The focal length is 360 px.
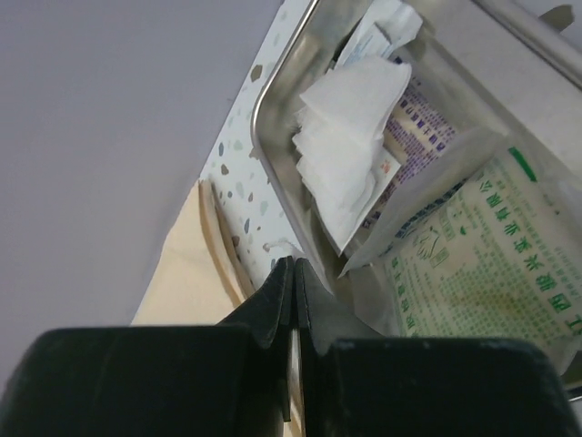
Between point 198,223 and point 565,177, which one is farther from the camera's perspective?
point 198,223

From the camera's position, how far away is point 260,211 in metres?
0.341

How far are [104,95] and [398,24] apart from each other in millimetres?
265

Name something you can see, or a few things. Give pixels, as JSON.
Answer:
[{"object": "clear green-printed sachet", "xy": [455, 264]}]

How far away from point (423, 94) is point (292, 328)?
0.146 metres

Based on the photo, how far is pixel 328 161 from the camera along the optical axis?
21.4cm

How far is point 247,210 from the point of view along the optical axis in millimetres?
359

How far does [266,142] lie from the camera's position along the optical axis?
10.58 inches

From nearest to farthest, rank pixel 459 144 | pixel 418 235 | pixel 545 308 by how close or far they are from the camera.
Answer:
pixel 545 308 → pixel 459 144 → pixel 418 235

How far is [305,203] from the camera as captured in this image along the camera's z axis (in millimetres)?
248

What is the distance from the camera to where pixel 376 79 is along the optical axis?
0.196m

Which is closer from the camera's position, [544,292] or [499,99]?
[544,292]

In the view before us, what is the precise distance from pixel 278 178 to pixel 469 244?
0.140m

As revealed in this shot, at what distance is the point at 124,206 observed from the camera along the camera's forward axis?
0.449 m

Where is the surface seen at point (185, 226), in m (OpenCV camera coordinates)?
(-0.139, 0.002, 0.439)

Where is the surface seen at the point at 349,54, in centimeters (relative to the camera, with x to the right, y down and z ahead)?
(3.5, -11.4, 23.9)

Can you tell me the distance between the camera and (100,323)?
2.175ft

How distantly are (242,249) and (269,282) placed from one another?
0.846ft
